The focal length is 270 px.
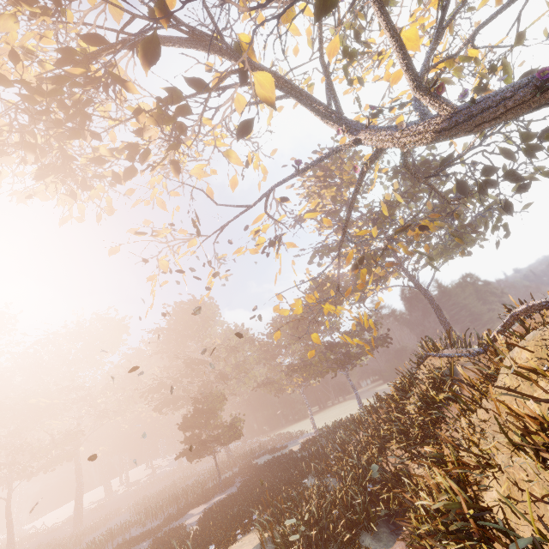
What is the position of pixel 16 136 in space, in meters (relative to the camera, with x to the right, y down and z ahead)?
(-13.12, -7.01, 13.98)

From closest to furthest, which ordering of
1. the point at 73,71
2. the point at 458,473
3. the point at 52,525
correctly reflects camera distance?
the point at 458,473 → the point at 73,71 → the point at 52,525

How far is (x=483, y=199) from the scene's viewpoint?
17.0m

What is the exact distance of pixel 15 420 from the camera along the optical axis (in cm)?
4297

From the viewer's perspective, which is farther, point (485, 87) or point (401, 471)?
point (485, 87)

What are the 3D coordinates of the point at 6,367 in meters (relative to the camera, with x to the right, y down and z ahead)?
(-45.96, 15.96, 47.06)

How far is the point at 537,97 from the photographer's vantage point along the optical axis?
7.02 metres

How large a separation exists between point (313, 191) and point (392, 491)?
106 ft

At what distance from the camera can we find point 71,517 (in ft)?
179

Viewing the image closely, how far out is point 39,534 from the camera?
51344mm

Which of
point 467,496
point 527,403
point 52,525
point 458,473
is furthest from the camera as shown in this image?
point 52,525

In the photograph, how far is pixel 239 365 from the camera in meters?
43.3

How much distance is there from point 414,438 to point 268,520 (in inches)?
344

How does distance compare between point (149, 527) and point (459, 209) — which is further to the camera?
point (459, 209)

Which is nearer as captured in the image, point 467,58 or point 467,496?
point 467,496

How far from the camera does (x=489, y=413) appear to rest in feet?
25.6

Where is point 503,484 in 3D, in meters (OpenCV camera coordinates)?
(4.31, 3.95, 5.18)

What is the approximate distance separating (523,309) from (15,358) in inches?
2611

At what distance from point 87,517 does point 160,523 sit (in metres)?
44.9

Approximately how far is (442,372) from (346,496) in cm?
690

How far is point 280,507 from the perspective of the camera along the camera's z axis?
13.4m

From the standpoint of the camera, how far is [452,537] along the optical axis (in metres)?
5.95

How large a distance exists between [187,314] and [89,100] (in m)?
36.1
